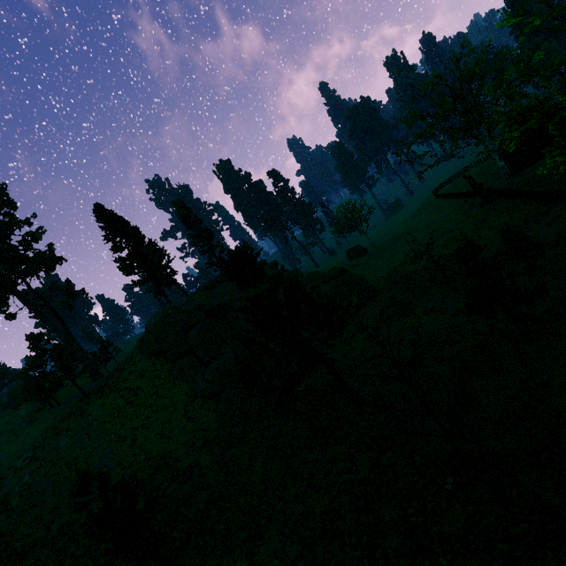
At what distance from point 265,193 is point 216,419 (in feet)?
221

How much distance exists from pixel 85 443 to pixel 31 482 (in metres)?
4.74

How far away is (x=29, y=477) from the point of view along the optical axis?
23906 mm

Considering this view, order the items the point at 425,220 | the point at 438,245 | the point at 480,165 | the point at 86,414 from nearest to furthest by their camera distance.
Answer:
the point at 86,414 < the point at 438,245 < the point at 425,220 < the point at 480,165

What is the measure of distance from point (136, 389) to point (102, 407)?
3885 mm

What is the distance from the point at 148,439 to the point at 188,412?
3.69 m

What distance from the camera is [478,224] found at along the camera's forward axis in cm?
3244

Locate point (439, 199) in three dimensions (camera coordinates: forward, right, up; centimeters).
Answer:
(5688, 3155, 1680)

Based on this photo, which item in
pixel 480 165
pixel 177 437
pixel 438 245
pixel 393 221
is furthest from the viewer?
pixel 393 221

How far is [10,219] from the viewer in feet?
130

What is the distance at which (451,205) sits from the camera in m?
47.9

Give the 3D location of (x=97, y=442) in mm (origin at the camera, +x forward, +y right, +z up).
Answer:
(23984, -15702, -13529)

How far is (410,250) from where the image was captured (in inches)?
1548

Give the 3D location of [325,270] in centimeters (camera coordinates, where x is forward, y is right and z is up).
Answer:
(5762, 873, 261)

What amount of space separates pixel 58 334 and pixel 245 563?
3963cm

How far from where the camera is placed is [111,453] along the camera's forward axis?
23.0 metres

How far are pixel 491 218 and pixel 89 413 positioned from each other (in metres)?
45.9

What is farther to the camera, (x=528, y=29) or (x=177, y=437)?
(x=177, y=437)

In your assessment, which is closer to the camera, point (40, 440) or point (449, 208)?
point (40, 440)

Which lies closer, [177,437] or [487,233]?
[177,437]

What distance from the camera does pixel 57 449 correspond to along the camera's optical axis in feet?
82.0

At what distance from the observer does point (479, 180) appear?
58281 millimetres

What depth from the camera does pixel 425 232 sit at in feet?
140
